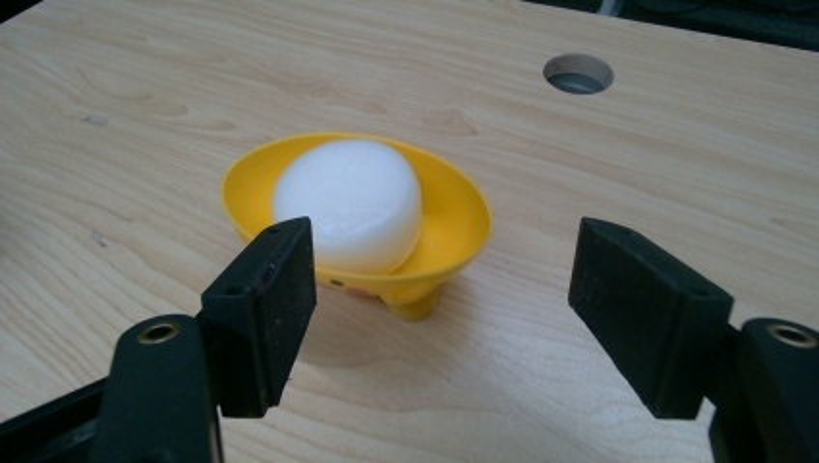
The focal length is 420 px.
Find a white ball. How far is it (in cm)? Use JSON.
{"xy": [348, 186], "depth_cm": 17.5}
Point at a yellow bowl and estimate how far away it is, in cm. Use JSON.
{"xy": [456, 224], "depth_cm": 19.7}
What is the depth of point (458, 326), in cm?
20.7
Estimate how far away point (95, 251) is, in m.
0.251
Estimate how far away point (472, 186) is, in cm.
19.0
